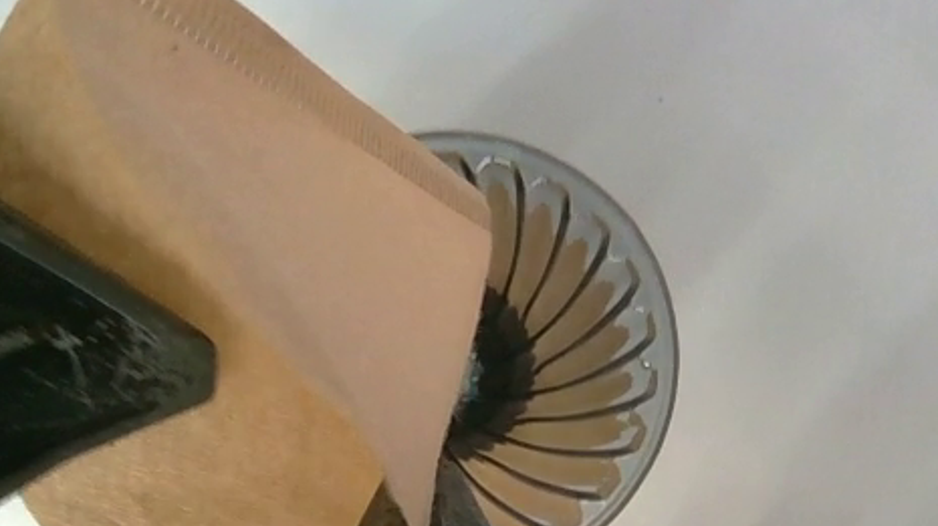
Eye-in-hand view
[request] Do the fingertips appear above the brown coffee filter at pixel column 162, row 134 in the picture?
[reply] no
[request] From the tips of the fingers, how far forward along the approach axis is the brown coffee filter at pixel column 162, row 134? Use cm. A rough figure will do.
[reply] about 2 cm
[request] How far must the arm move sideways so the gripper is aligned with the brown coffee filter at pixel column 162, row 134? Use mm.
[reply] left: 37 mm
